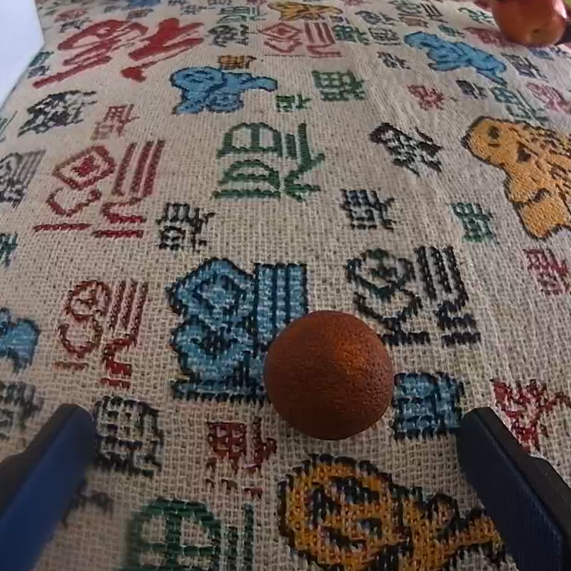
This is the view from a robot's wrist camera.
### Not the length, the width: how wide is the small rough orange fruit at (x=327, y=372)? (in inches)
1.2 inches

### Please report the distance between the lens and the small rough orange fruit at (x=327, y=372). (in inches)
3.7 inches

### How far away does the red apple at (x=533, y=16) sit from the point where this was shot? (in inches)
10.2 inches

